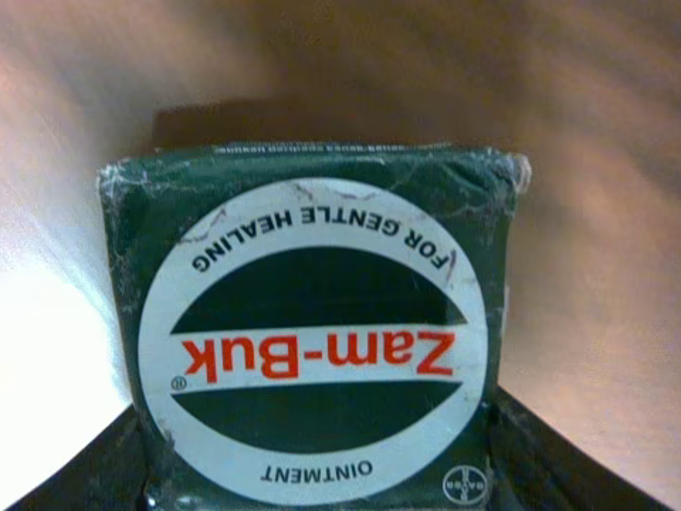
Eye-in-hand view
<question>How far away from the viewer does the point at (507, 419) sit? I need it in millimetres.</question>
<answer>73 mm.</answer>
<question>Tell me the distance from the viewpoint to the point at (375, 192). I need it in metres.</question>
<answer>0.068 m.</answer>
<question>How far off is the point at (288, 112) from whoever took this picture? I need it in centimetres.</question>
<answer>9.1 cm.</answer>
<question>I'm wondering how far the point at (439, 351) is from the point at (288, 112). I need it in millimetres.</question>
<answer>53 mm.</answer>
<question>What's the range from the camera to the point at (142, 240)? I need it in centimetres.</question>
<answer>6.5 cm.</answer>
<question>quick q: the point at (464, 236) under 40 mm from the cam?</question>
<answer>No.</answer>
